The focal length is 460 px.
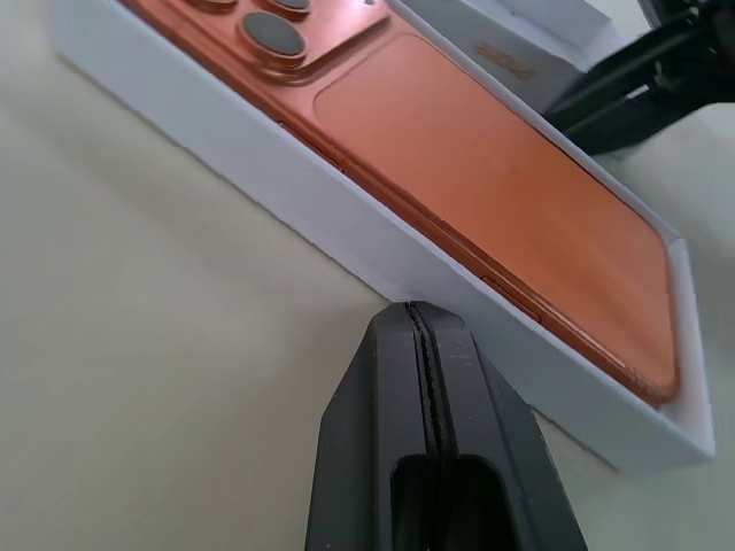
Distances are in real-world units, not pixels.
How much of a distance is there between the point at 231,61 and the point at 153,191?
0.106 ft

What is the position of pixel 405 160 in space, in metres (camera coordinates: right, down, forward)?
(0.009, -0.026, 0.100)

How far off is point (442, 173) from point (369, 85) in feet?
0.097

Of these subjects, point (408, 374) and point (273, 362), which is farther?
point (273, 362)

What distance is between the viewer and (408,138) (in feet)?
0.347

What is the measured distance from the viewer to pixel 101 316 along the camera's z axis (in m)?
0.083

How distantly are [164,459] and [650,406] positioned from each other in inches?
3.85

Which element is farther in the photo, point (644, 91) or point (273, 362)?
point (644, 91)

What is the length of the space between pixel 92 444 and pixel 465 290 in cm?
7.1

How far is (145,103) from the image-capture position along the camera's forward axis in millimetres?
99

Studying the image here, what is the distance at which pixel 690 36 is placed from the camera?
0.467 feet

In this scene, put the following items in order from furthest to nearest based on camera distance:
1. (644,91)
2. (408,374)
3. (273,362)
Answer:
(644,91)
(273,362)
(408,374)

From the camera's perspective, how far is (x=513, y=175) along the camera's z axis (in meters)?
0.121

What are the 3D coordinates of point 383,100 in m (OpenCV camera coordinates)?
(0.004, -0.043, 0.110)

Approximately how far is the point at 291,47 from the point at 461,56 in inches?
2.84

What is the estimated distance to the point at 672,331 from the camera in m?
0.117

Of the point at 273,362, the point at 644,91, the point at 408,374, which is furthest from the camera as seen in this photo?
the point at 644,91

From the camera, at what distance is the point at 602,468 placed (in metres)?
0.112

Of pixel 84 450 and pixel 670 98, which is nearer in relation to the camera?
pixel 84 450

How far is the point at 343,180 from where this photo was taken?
3.48 inches

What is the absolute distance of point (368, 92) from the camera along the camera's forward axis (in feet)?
0.356

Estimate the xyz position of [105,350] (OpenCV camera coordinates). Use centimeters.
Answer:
(-4.7, 1.3, 8.0)
